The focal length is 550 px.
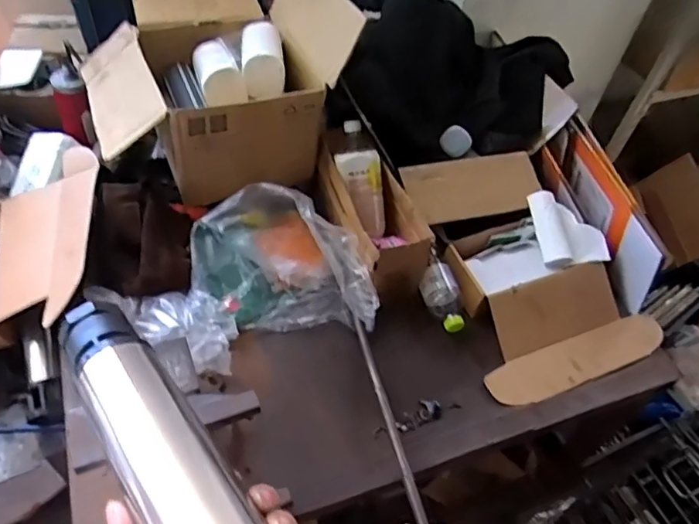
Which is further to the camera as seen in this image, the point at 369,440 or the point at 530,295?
the point at 530,295

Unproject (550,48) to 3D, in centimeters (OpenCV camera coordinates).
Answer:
(43.9, -46.7, 122.7)

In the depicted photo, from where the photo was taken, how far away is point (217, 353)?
842 millimetres

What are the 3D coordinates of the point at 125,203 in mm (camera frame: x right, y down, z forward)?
(-375, -98, 909)

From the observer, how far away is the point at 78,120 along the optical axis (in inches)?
42.58

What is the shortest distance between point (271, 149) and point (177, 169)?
16.4 cm

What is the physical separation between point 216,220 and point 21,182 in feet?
1.33

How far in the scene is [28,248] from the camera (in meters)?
0.90

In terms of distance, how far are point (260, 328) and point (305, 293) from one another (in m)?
0.10

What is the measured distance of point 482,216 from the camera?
1074mm

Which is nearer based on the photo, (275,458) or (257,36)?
(275,458)

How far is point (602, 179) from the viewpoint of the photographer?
107.0cm

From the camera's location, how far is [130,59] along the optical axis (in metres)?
0.96

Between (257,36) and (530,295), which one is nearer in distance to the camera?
(530,295)

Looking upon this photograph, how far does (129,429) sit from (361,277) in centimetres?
58.3

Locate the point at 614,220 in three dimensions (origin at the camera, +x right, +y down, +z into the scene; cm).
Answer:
(50.4, -7.9, 107.6)

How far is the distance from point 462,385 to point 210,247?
0.47m

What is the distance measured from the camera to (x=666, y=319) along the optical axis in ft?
6.79

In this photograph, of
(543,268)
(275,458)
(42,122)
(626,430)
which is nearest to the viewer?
(275,458)

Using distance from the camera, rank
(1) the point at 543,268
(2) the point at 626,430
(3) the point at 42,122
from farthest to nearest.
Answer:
(2) the point at 626,430 > (3) the point at 42,122 > (1) the point at 543,268

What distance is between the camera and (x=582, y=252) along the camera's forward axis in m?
1.04

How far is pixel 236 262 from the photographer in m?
0.92

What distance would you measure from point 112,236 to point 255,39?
459 millimetres
